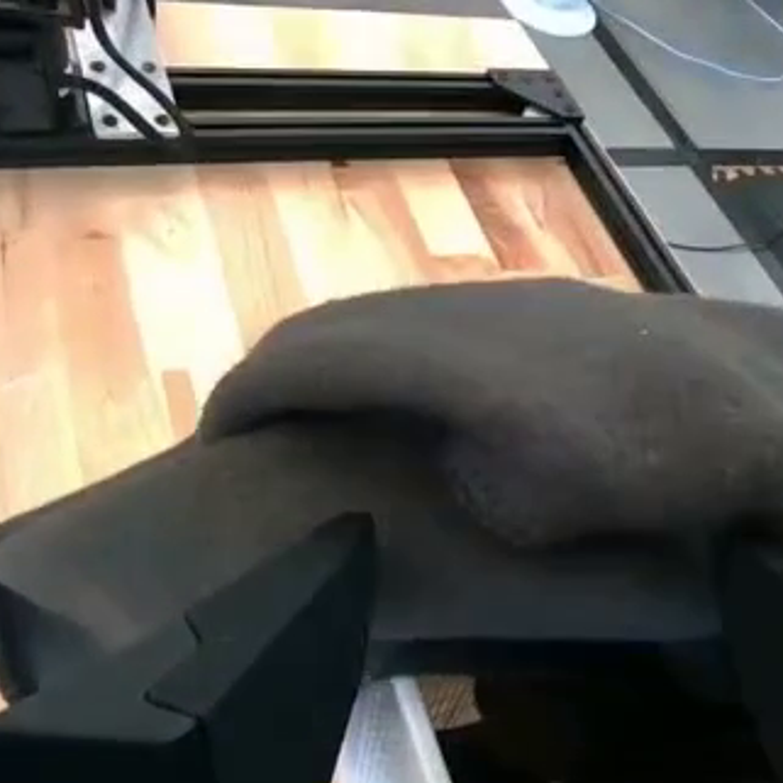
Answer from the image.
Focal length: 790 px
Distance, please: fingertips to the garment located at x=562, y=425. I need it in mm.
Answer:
Distance is 22 mm.
